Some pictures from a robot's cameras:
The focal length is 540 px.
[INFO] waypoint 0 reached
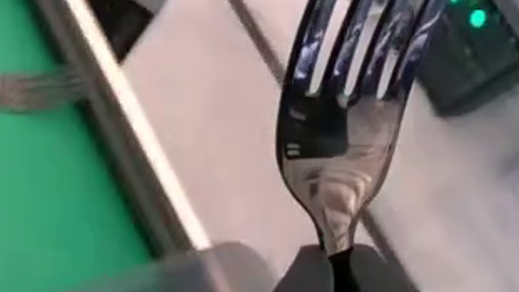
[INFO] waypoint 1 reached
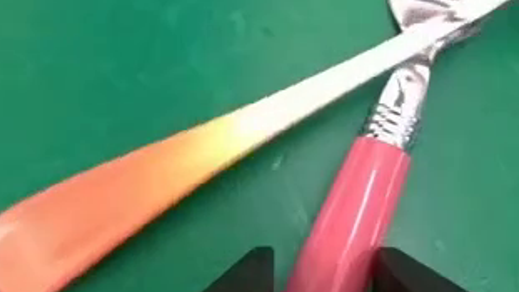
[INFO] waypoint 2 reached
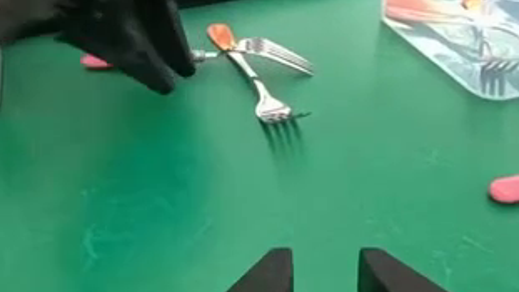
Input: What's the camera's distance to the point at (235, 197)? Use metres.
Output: Approx. 0.33 metres
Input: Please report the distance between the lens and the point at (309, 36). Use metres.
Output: Approx. 0.52 metres
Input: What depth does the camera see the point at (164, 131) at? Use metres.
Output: Approx. 0.39 metres
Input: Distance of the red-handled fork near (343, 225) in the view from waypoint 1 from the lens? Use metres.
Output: Approx. 0.11 metres
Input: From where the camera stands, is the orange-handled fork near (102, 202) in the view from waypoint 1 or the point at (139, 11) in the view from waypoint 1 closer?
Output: The orange-handled fork near (102, 202) in the view from waypoint 1
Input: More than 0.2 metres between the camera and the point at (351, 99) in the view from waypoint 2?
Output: Yes
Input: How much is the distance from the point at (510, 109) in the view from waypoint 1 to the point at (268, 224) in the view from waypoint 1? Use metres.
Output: Approx. 0.06 metres
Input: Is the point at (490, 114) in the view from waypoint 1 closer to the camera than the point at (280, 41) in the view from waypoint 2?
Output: Yes
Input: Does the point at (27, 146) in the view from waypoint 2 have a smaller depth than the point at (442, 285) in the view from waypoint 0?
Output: Yes
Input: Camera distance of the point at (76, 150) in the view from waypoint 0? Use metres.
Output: Approx. 0.33 metres
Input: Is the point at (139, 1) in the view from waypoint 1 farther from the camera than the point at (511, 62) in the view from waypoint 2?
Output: No
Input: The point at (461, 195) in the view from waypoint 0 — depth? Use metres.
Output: Approx. 2.39 metres
